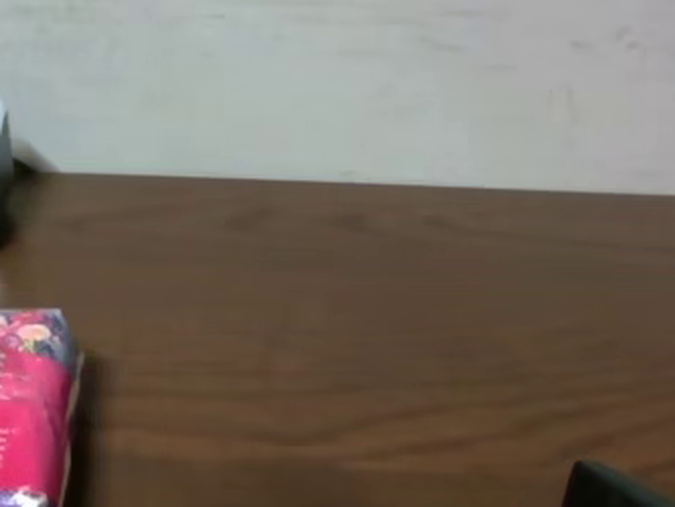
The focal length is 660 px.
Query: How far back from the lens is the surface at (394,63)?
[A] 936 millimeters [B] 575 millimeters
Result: B
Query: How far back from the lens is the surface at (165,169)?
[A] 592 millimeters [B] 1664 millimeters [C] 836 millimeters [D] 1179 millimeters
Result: A
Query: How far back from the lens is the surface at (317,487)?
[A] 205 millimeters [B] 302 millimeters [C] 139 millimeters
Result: B
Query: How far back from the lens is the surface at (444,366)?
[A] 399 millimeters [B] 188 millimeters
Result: A
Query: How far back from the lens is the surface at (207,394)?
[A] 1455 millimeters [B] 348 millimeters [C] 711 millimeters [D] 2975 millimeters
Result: B
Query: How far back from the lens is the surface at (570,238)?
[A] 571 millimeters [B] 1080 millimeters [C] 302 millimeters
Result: A
